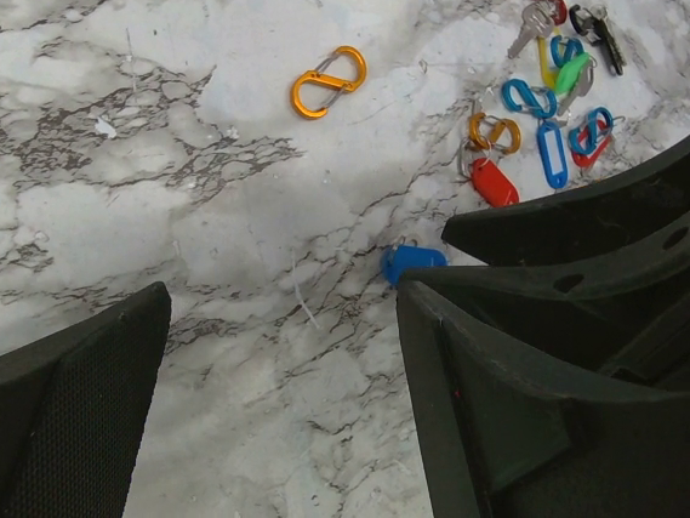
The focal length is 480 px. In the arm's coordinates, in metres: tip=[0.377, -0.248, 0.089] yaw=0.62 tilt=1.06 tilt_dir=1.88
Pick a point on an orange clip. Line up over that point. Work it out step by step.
Orange clip: at (314, 75)
Going straight down, the gripper lands at: (211, 290)
Gap right in the image ≈ 0.049 m
Gap up in the image ≈ 0.106 m
Image right, in the arm's axes = (cos(yaw), sin(yaw)) = (cos(0.62), sin(0.62)) = (0.814, 0.581)
Image up, in the arm's axes = (-sin(yaw), cos(yaw)) = (-0.581, 0.814)
Move = gap right × image right + gap up × image up = 0.049 × (0.814, 0.581) + 0.106 × (-0.581, 0.814) = (-0.022, 0.115) m
Goal = tip + move = (0.377, -0.248) + (-0.022, 0.115) = (0.355, -0.133) m
Distance to move = √((-0.022)² + 0.115²) = 0.117 m
Already lined up (within 0.02 m)? 0.117 ≥ 0.02, so no
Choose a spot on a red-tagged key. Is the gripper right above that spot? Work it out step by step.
Red-tagged key: at (489, 181)
Going straight down, the gripper lands at: (211, 290)
Gap right in the image ≈ 0.176 m
Gap up in the image ≈ 0.066 m
Image right, in the arm's axes = (cos(yaw), sin(yaw)) = (cos(0.62), sin(0.62)) = (0.814, 0.581)
Image up, in the arm's axes = (-sin(yaw), cos(yaw)) = (-0.581, 0.814)
Move = gap right × image right + gap up × image up = 0.176 × (0.814, 0.581) + 0.066 × (-0.581, 0.814) = (0.105, 0.156) m
Goal = tip + move = (0.377, -0.248) + (0.105, 0.156) = (0.482, -0.092) m
Distance to move = √(0.105² + 0.156²) = 0.188 m
Lined up (within 0.02 m)? 0.188 ≥ 0.02, so no
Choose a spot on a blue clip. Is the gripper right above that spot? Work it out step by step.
Blue clip: at (400, 257)
Going straight down, the gripper lands at: (211, 290)
Gap right in the image ≈ 0.103 m
Gap up in the image ≈ 0.016 m
Image right, in the arm's axes = (cos(yaw), sin(yaw)) = (cos(0.62), sin(0.62)) = (0.814, 0.581)
Image up, in the arm's axes = (-sin(yaw), cos(yaw)) = (-0.581, 0.814)
Move = gap right × image right + gap up × image up = 0.103 × (0.814, 0.581) + 0.016 × (-0.581, 0.814) = (0.075, 0.073) m
Goal = tip + move = (0.377, -0.248) + (0.075, 0.073) = (0.452, -0.175) m
Distance to move = √(0.075² + 0.073²) = 0.105 m
Lined up (within 0.02 m)? 0.105 ≥ 0.02, so no
